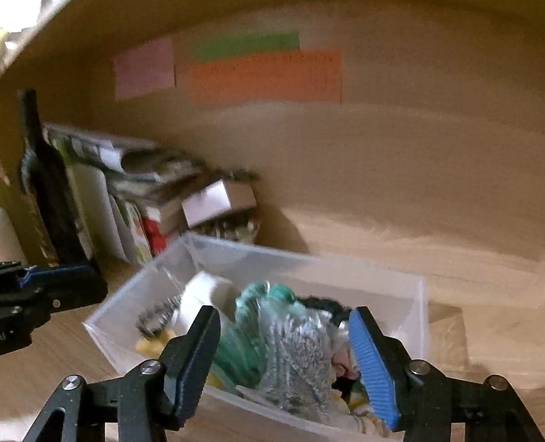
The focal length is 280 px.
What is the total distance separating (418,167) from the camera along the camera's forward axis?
0.943ft

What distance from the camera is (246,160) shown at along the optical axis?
37.5 centimetres

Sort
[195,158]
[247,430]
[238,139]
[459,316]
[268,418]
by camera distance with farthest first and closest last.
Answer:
[195,158] → [238,139] → [459,316] → [247,430] → [268,418]

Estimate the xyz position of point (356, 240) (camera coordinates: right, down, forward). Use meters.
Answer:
(0.111, 0.025, 0.358)

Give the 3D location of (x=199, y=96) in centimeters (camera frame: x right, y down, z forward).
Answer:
(-10.3, -17.6, 35.9)

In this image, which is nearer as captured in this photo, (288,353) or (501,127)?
(288,353)

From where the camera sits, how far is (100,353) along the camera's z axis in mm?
241

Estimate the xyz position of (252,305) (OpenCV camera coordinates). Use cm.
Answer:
(-1.6, 6.5, 20.9)

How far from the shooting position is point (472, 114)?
0.764 ft

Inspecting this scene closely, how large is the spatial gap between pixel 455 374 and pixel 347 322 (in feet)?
0.420

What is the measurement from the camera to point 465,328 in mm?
241

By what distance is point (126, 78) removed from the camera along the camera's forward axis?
15.23 inches

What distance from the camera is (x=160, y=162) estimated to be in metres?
0.365

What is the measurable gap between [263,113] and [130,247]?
265 mm

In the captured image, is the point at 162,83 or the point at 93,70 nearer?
the point at 162,83

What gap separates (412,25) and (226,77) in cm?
23.6

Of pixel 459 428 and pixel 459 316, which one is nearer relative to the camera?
pixel 459 428

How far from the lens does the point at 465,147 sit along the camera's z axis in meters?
0.252

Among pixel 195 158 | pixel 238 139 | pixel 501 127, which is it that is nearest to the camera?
pixel 501 127

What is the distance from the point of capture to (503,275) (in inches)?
11.02

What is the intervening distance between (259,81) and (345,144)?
0.132m

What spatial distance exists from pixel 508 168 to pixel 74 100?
0.684m

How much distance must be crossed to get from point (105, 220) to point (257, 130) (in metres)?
0.244
